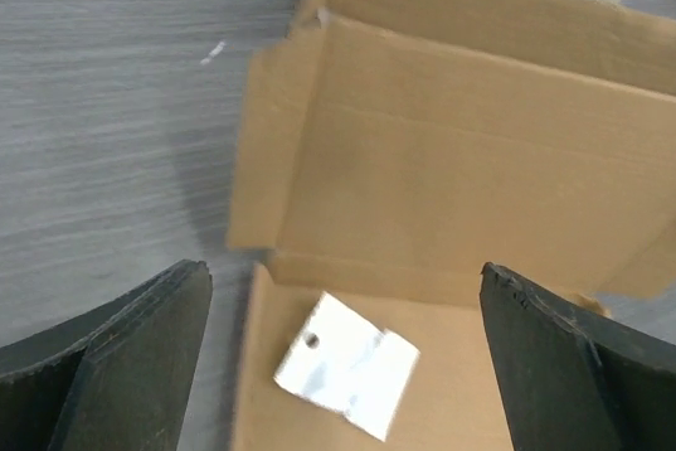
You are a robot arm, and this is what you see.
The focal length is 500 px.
Should the small white card go down or up in the frame in order to reach the box seen at [448, 116]? up
Hey, can you tell me if the small white card is narrower than 10 centimeters? True or false? True
With the wrist camera held in place, toward which side should the box seen at [448, 116] be moved to centre it horizontally in the image? left
